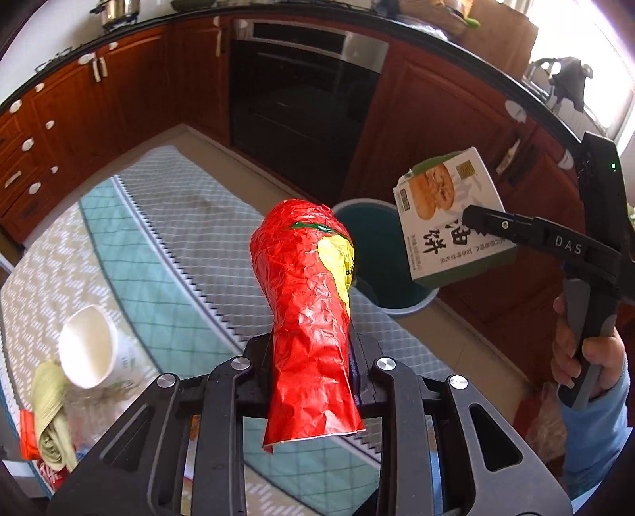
(1) Find the real distance, not the image one, between the spot at pixel 365,282 and the spot at pixel 358,219.
Solution: Somewhere around 21.7 centimeters.
(2) For the spot at pixel 130,303 and the spot at pixel 476,153, whose distance to the camera is larger?
Solution: That would be the spot at pixel 130,303.
(3) Estimate the real-world distance between the spot at pixel 291,334 and the spot at pixel 418,83.
Solution: Looks like 55.0 centimeters.
(4) What is the distance between the camera and the spot at pixel 358,219?
Solution: Around 45.8 centimeters.
